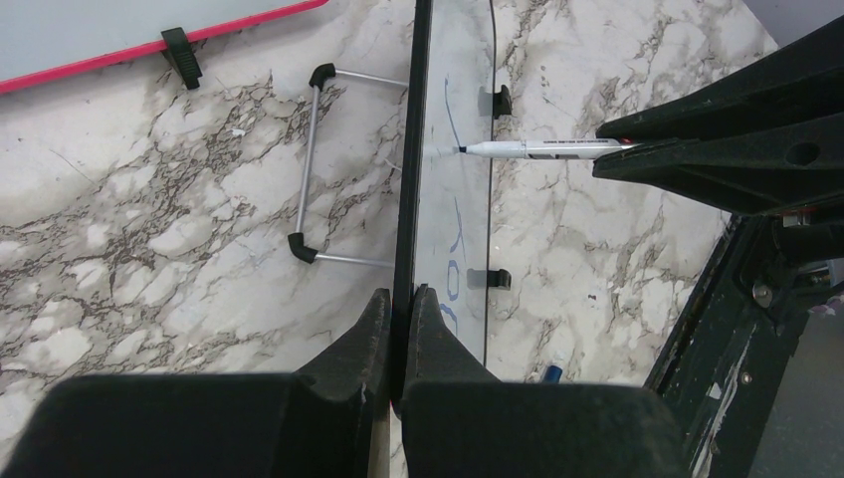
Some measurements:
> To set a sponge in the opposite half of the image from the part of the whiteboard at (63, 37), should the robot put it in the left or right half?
right
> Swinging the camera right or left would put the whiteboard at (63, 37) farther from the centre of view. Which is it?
right
